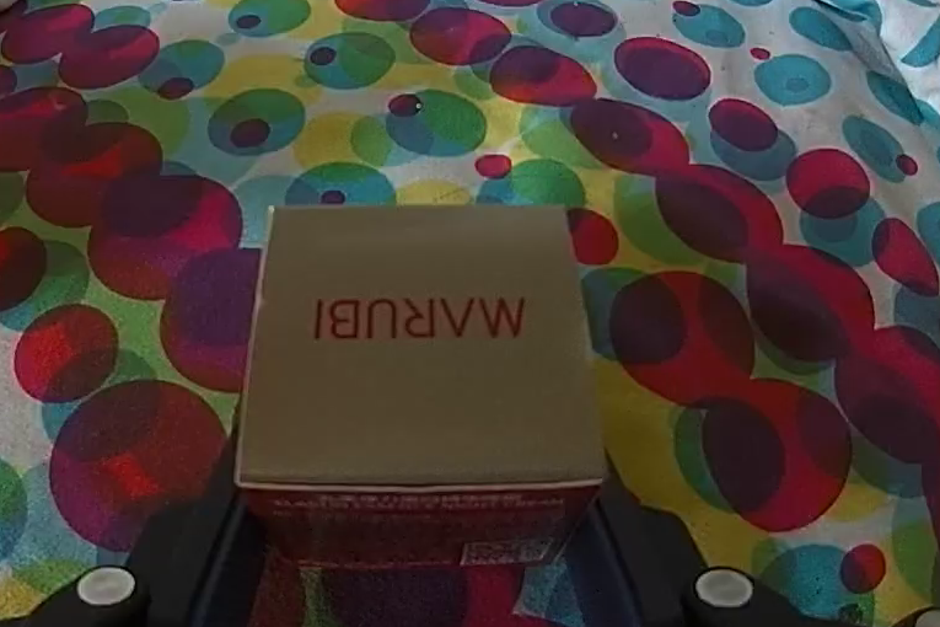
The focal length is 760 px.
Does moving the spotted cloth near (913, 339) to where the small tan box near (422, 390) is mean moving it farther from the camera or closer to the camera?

Closer

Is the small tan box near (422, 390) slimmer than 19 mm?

No

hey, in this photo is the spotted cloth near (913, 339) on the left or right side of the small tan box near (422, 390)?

Right

